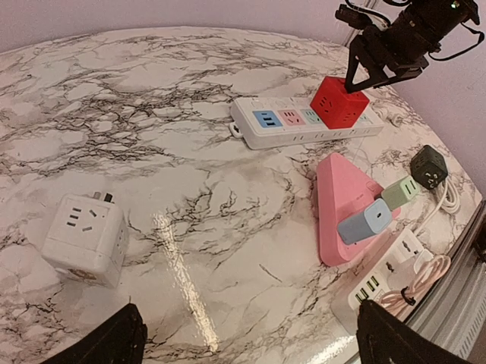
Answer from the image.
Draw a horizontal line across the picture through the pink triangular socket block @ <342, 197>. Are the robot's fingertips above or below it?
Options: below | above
below
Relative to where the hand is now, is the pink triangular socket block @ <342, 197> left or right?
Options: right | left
right
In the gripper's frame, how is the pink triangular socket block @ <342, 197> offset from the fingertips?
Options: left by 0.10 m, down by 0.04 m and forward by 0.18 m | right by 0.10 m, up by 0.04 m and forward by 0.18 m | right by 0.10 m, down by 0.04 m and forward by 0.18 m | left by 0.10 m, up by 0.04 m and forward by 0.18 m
right by 0.10 m, down by 0.04 m and forward by 0.18 m
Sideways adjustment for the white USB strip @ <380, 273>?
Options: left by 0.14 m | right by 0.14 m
right by 0.14 m
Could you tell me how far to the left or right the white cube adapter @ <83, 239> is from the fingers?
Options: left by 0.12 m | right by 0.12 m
left by 0.12 m
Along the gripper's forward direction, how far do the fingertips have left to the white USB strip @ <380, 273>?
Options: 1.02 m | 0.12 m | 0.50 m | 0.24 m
0.12 m
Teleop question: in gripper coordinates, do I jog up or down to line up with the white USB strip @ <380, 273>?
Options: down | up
down
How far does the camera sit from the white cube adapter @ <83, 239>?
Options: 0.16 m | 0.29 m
0.16 m
